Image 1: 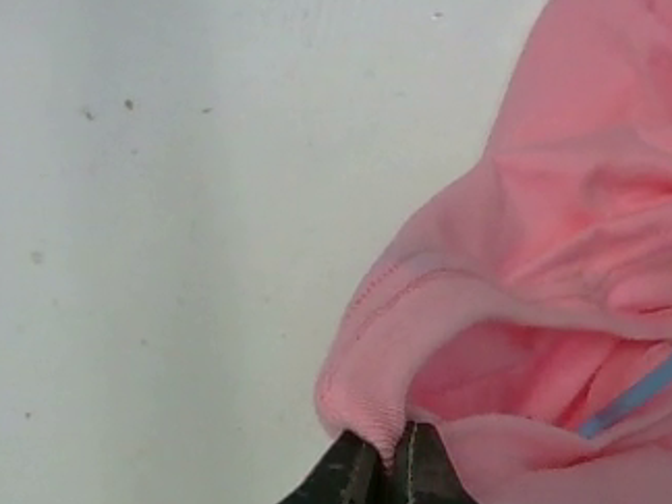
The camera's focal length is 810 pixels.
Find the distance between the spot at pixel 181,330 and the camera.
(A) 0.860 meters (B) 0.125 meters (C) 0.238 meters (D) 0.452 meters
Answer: (D)
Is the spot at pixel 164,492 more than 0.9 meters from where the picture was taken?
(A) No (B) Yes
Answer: (A)
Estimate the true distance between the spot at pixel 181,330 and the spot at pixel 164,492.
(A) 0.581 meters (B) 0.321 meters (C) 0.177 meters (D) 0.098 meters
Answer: (D)
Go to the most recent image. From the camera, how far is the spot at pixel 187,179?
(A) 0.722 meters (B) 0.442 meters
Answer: (B)
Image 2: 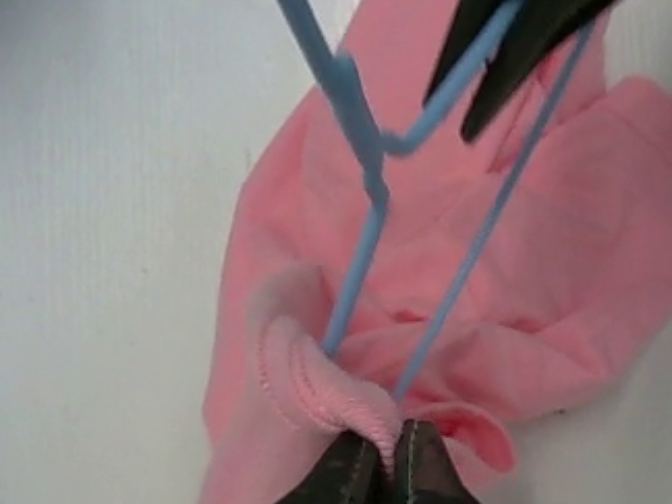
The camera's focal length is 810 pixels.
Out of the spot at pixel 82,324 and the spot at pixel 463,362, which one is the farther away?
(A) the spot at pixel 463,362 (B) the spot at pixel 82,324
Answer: (B)
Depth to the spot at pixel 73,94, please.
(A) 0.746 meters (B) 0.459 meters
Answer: (B)
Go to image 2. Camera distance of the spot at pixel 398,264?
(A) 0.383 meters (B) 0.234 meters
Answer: (A)
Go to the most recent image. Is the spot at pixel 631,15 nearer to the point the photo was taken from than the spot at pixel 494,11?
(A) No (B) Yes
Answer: (A)
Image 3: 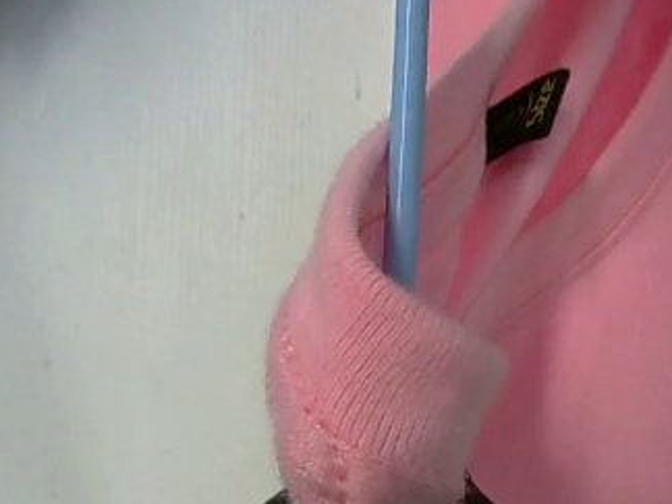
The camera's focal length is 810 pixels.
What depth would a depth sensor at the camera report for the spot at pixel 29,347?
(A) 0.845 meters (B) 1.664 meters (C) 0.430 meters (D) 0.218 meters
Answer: (C)
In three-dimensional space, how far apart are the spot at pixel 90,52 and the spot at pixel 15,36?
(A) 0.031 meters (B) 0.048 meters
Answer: (B)
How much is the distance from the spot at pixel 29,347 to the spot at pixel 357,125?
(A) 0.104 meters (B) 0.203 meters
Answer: (B)
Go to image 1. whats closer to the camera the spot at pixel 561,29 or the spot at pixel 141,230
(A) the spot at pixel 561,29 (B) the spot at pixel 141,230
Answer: (A)
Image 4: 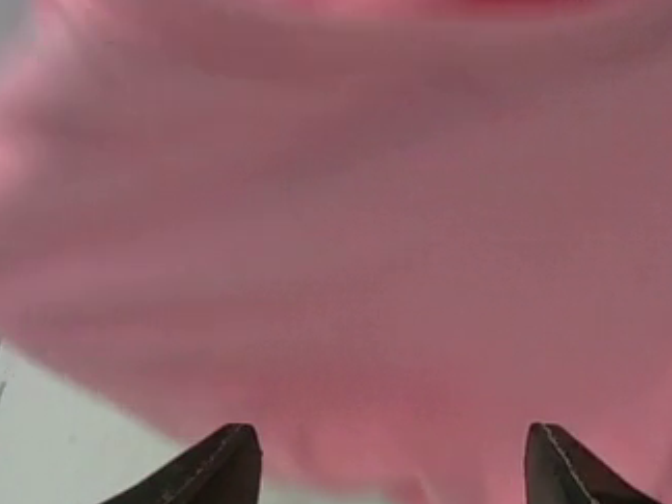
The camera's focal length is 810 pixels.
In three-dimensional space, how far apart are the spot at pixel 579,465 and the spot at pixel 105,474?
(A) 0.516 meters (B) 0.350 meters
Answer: (A)
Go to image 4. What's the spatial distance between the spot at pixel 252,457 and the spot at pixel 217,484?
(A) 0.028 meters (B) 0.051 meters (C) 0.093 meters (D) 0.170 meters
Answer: (A)
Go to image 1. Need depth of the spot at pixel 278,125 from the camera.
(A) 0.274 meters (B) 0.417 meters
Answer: (B)
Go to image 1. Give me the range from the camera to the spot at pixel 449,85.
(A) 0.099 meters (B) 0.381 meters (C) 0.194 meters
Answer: (B)
